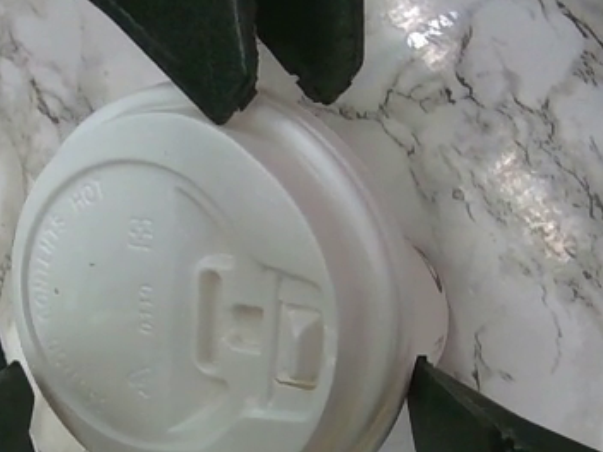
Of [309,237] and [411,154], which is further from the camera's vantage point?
[411,154]

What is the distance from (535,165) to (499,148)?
14mm

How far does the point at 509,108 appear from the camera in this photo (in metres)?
0.251

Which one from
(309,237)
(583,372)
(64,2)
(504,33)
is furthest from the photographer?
(64,2)

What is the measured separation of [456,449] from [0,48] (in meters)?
0.315

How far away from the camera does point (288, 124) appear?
0.130 meters

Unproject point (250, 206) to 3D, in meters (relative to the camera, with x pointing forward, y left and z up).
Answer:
(0.122, 0.009, 0.003)

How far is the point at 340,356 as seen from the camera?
0.392 feet

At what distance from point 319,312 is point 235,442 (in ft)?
0.101

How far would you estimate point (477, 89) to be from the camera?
25.6cm

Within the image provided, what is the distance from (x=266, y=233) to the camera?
122 millimetres

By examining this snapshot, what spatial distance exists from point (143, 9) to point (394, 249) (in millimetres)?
64

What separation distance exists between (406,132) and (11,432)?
0.597ft

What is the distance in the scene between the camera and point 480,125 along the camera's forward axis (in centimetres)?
25.4

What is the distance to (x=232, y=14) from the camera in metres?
0.112

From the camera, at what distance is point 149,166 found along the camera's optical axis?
12.9 cm

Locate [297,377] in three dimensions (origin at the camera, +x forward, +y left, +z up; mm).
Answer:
(122, 1, -28)

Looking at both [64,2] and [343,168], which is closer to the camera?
[343,168]

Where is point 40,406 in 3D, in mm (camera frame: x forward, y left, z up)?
(295, 121, -83)

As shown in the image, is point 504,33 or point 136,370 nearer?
point 136,370

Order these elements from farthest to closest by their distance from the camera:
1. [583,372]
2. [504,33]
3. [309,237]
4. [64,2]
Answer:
[64,2]
[504,33]
[583,372]
[309,237]

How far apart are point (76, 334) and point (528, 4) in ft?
0.664

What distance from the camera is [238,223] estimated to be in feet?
0.403
